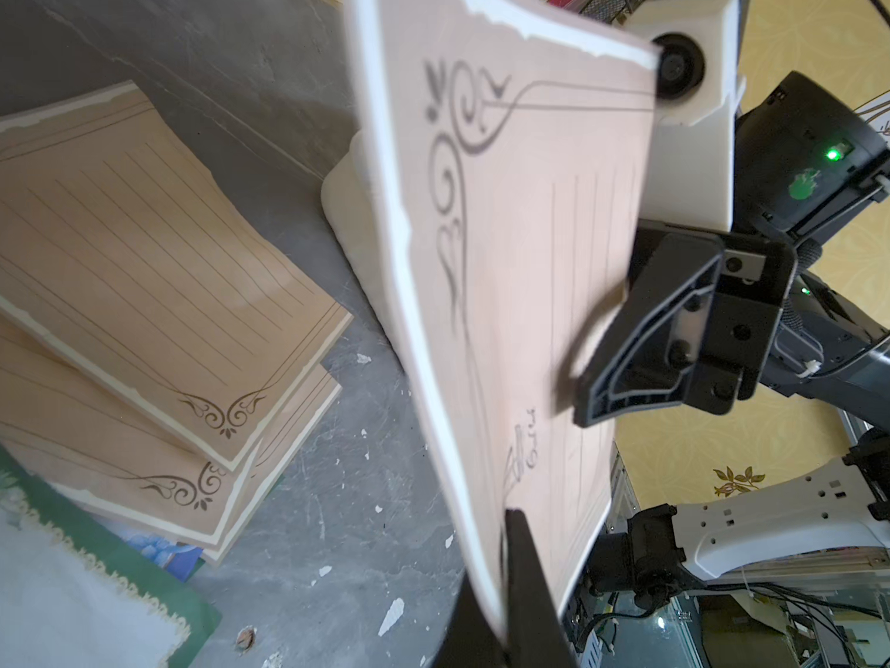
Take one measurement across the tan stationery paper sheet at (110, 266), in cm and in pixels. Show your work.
Actual size ≈ 12.7 cm
Opposite edges: (51, 349), (192, 155)
Size in the image = √((192 − 51)² + (349 − 155)²) = 240 px
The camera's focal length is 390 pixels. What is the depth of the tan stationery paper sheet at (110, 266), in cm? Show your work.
Distance from the camera = focal length × actual size / size in the image = 390 × 12.7 / 240 = 20.6 cm
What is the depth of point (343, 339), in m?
0.326
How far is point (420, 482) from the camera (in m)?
0.344
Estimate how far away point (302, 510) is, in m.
0.254
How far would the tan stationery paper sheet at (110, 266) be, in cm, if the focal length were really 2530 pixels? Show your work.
Distance from the camera = focal length × actual size / size in the image = 2530 × 12.7 / 240 = 133.9 cm
